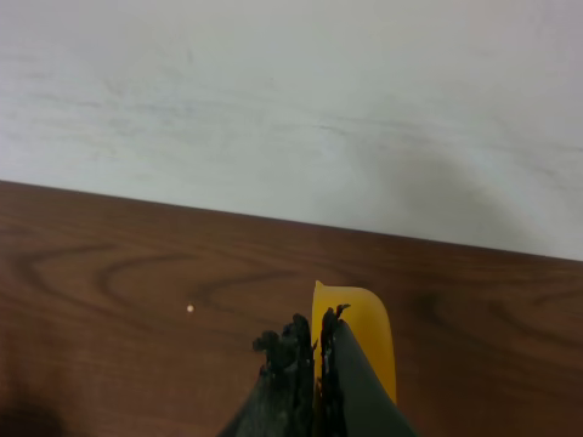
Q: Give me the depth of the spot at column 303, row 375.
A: 7.4 cm.
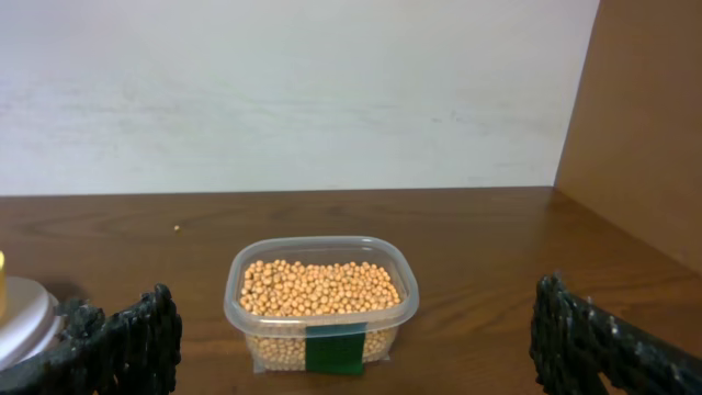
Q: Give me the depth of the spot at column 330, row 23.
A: 53.6 cm.
